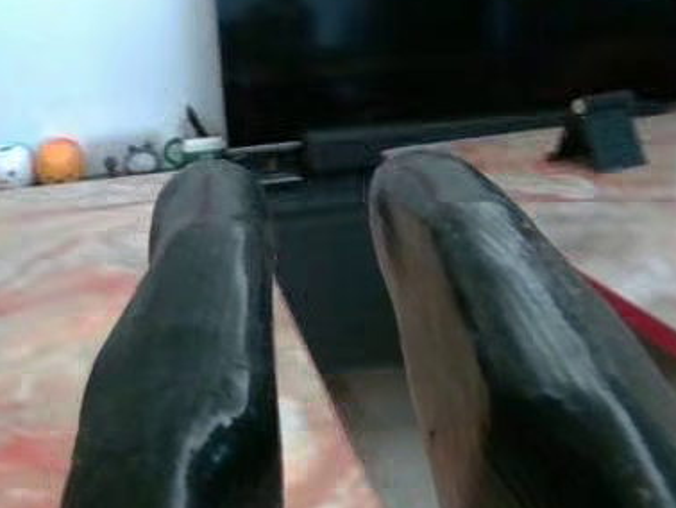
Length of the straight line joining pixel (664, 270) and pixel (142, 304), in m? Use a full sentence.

Pixel (142, 304) lies at a distance from pixel (664, 270) of about 0.548 m.

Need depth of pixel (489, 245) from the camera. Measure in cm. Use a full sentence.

Pixel (489, 245) sits 7.3 cm from the camera.

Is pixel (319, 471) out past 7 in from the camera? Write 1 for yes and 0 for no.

1

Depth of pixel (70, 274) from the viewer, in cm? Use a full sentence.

Measured from the camera, pixel (70, 274) is 59.3 cm away.

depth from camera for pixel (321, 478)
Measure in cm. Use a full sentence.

In camera coordinates, pixel (321, 478) has a depth of 33.9 cm.

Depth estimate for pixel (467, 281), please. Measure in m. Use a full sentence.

From the viewpoint of this photo, pixel (467, 281) is 0.070 m away.

